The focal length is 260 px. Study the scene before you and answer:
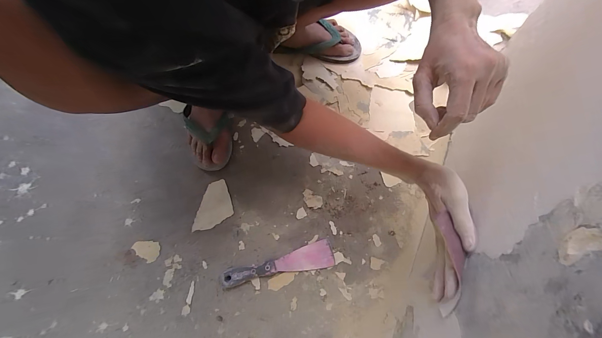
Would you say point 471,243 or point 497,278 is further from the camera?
point 471,243

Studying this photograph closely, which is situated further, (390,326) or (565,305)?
(390,326)

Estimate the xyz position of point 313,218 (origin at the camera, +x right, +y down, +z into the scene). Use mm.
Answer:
(25, 97, 508)

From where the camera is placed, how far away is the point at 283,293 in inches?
18.33

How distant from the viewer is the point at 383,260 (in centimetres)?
47.6

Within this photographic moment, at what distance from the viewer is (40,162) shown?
0.573 m

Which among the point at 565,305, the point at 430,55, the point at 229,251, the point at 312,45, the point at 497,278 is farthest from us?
the point at 312,45

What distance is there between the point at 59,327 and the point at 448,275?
2.120 ft

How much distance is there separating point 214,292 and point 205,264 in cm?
5.4

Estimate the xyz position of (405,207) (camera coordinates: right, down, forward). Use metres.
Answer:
(0.203, 0.076, 0.509)

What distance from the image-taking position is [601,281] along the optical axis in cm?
15.6

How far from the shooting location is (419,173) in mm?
363

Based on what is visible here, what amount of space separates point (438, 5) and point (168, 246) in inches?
22.29

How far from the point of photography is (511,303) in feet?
0.710

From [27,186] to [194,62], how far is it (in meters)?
0.633

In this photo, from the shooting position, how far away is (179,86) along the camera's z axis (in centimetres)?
21.5

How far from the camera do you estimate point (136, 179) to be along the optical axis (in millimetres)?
554

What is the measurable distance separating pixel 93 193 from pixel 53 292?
19.1 centimetres

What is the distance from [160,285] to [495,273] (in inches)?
20.04

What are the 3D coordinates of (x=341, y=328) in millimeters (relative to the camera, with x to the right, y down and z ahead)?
(69, 270, 441)

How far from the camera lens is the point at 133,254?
49.8 centimetres

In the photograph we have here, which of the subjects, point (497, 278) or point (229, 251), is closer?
point (497, 278)

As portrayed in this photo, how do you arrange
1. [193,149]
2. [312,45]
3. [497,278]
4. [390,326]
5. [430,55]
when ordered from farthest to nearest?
[312,45] > [193,149] > [390,326] > [430,55] > [497,278]
